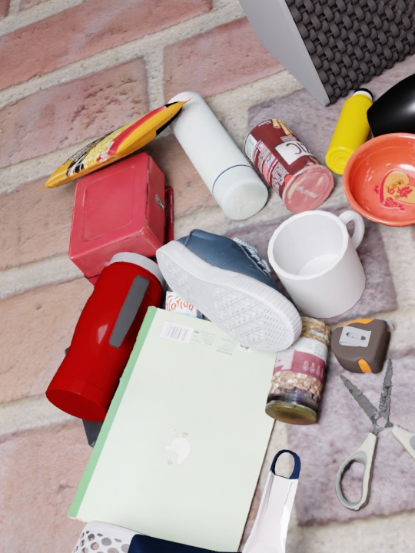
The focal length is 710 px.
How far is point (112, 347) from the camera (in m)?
0.804
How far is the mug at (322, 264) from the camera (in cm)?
80.8
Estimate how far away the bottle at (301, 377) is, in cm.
76.4
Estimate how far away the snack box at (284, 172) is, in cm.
91.7
